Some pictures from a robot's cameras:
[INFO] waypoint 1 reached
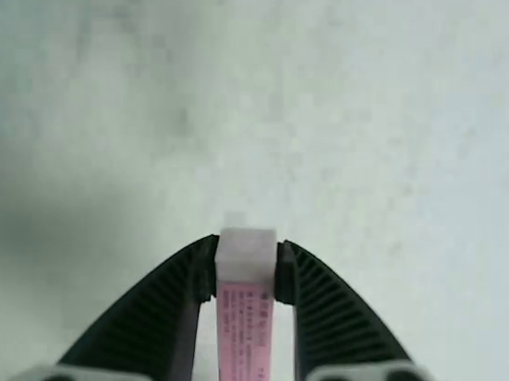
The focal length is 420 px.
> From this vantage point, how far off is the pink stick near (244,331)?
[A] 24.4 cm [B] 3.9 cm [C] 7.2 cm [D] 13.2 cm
D
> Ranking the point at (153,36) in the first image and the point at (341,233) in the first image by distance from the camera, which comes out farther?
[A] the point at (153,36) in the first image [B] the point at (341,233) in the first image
B
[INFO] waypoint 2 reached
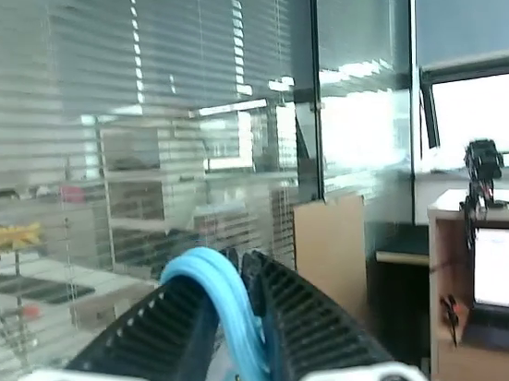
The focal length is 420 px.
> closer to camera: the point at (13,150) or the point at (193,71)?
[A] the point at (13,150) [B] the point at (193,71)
A
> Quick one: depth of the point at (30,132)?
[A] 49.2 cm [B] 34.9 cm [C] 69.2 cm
C
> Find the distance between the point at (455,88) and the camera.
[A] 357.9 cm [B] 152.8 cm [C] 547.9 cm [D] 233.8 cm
D
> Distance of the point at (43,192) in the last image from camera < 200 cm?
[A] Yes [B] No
A
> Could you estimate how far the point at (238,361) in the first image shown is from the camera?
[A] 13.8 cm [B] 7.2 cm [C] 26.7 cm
A
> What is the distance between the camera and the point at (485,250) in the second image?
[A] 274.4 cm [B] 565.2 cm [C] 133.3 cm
C
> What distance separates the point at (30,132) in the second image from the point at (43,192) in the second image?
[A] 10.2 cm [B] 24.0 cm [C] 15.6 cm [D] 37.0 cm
A
